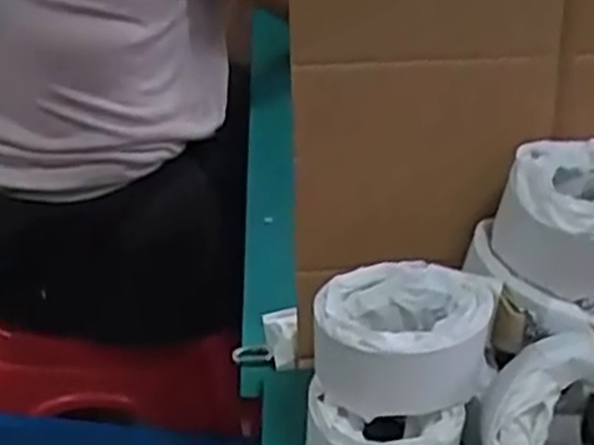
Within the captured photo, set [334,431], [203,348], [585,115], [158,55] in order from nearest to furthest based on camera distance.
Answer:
[334,431] < [585,115] < [158,55] < [203,348]

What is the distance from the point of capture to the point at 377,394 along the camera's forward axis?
45.2 centimetres

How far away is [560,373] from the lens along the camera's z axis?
435 mm

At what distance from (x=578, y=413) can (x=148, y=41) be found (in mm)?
550

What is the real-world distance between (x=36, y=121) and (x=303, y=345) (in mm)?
487

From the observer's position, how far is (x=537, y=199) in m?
0.471

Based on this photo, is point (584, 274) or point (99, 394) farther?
point (99, 394)

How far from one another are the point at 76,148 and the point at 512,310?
519 millimetres

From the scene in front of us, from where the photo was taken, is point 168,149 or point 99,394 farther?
point 99,394

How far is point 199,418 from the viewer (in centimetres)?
101.5

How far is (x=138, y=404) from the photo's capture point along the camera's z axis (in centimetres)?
103.4

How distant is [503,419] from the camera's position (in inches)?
17.13

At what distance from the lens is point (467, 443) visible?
49.5 cm

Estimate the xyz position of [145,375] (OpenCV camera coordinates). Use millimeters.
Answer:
(-180, 182, 1018)

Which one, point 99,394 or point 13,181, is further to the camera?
point 99,394

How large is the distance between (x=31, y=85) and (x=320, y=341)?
1.817ft

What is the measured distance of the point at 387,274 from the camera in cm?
49.8

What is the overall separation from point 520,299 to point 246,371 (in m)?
0.196

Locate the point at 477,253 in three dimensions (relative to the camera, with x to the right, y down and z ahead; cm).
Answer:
(10.6, 1.8, 50.8)

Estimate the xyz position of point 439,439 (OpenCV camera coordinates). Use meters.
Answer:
(0.074, 0.113, 0.443)

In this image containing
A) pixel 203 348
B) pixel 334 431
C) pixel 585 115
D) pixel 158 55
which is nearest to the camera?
pixel 334 431

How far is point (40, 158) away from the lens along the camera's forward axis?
0.877 meters

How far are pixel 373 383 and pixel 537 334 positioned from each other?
0.104 m
